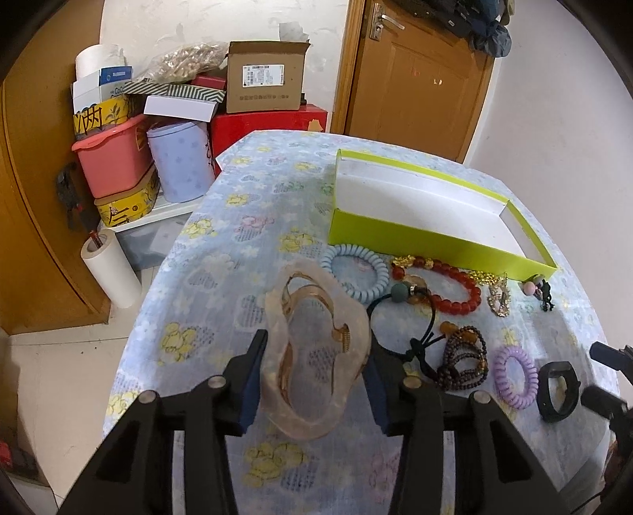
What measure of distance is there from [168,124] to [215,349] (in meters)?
0.704

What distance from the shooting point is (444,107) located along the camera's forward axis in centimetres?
89.8

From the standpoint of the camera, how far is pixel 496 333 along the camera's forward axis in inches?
5.99

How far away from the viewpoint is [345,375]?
92mm

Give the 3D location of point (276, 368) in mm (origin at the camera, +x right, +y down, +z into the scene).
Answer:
(-15, 40, 95)

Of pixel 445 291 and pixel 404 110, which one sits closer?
pixel 445 291

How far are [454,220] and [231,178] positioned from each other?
0.273 m

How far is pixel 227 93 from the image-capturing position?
22.17 inches

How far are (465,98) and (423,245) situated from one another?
4.448ft

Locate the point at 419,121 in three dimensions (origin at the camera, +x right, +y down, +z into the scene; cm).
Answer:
(52.0, -73.1, 93.8)

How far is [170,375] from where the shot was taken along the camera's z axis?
0.112m

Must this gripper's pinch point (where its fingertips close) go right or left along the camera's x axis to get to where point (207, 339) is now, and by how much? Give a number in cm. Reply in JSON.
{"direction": "left", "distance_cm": 6.3}

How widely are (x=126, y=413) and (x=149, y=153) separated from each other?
839 mm

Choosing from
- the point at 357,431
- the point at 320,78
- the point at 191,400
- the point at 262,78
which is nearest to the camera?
the point at 191,400

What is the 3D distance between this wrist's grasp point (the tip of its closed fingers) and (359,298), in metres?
0.044

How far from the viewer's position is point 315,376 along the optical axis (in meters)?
0.125

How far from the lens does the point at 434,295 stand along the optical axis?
16.6 centimetres

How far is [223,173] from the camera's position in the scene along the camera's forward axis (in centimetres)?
27.1

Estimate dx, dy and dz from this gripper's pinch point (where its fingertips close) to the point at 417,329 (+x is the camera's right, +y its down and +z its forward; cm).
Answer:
(7.1, 0.5, 2.1)

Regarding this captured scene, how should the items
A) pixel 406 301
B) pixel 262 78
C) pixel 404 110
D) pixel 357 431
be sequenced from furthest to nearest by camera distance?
pixel 404 110 → pixel 262 78 → pixel 406 301 → pixel 357 431

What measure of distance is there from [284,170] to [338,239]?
0.149 m

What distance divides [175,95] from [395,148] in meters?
0.599

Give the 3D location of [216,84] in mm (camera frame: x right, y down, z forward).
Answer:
(-275, -533, 501)

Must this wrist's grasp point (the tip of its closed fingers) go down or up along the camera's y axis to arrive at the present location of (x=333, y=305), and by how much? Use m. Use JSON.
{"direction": "up", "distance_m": 0.018}

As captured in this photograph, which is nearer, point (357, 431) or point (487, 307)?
point (357, 431)

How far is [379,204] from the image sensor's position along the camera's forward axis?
251mm

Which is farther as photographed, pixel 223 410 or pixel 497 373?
pixel 497 373
